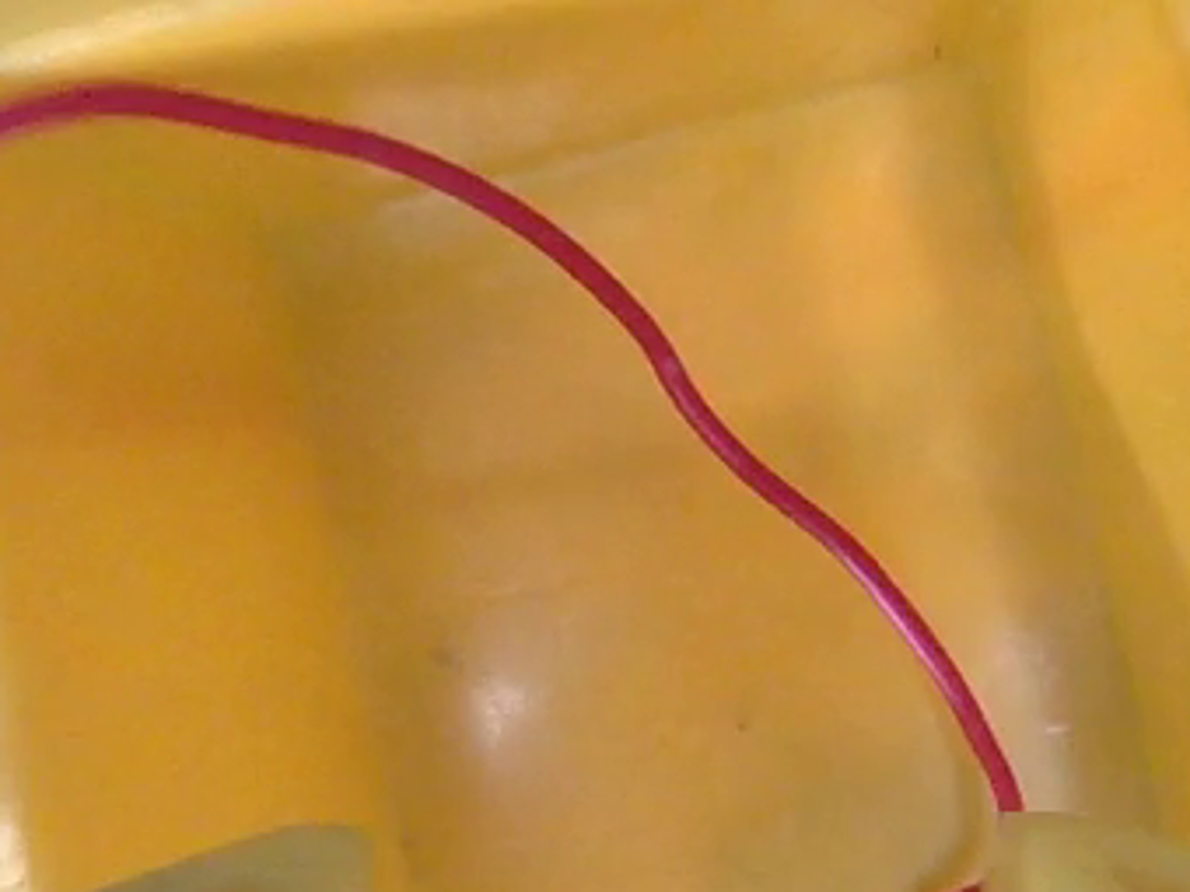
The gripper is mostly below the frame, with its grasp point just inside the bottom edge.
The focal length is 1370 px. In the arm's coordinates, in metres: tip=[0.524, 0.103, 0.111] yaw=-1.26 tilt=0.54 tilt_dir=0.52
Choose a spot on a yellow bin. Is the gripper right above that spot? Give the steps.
Yellow bin: at (64, 578)
Where the gripper would land: (755, 690)
Offset right in the picture ~ -0.058 m
Offset up in the picture ~ 0.020 m
Picture right, in the arm's axes = (cos(yaw), sin(yaw)) = (cos(-1.26), sin(-1.26)) = (0.306, -0.952)
Picture up, in the arm's axes = (-sin(yaw), cos(yaw)) = (0.952, 0.306)
Move = offset right * picture right + offset up * picture up = -0.058 * (0.306, -0.952) + 0.020 * (0.952, 0.306) = (0.001, 0.061) m
Target = tip + move = (0.524, 0.103) + (0.001, 0.061) = (0.525, 0.164) m
Distance to move = sqrt(0.001**2 + 0.061**2) = 0.061 m
Lined up (within 0.02 m)? 0.061 >= 0.02, so no
